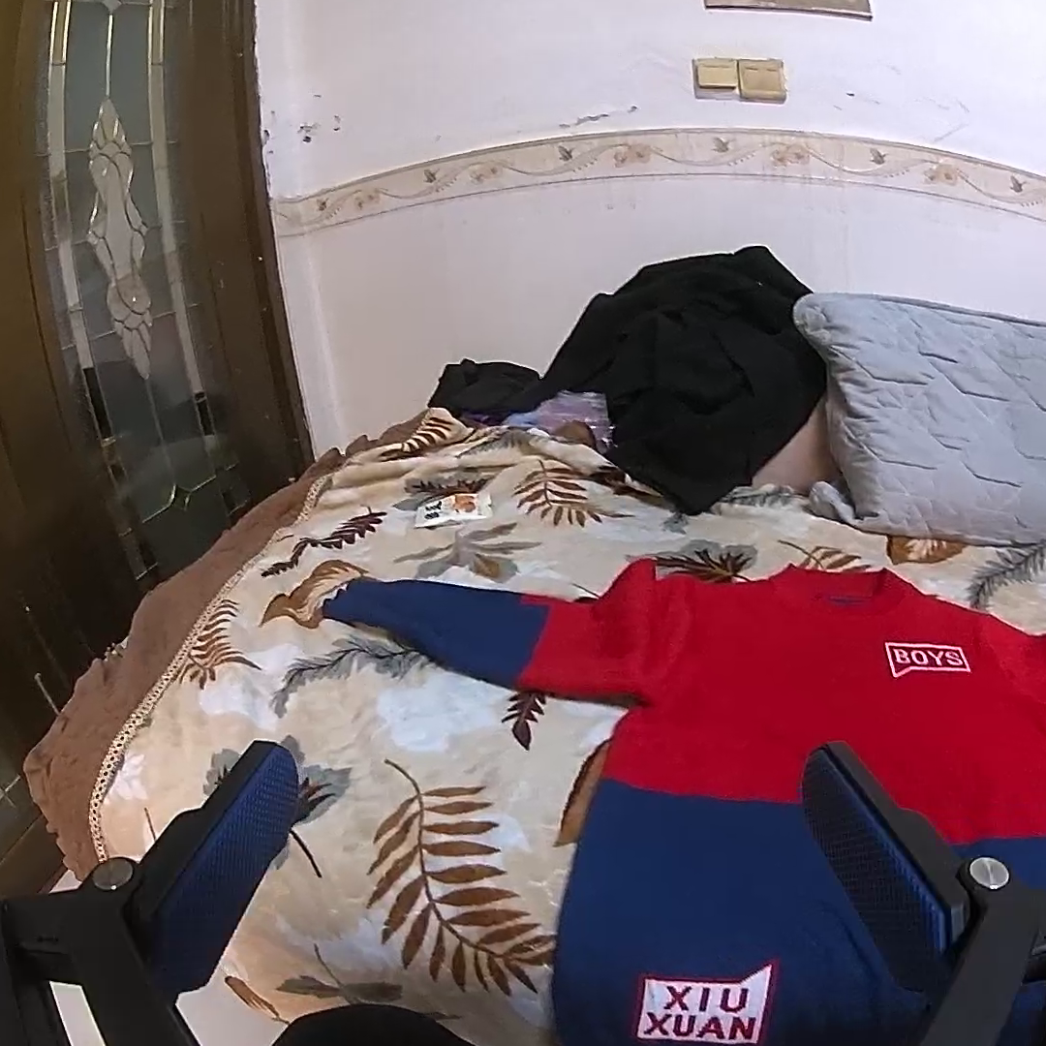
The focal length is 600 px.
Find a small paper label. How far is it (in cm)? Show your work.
Location: (464, 506)
Endpoints: (416, 516), (489, 502)
Size in pixels = √((489 - 416)² + (516 - 502)²) = 74 px
Real size ≈ 10.1 cm
Depth = focal length × real size / size in pixels = 600 × 10.1 / 74 = 81.9 cm
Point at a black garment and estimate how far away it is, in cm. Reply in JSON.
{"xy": [706, 374], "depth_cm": 80.7}
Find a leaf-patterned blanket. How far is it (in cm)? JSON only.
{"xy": [415, 881], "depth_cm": 34.2}
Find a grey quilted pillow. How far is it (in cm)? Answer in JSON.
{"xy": [970, 426], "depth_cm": 61.8}
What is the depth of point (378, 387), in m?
1.349
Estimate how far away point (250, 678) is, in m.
0.502
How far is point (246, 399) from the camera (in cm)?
118.0
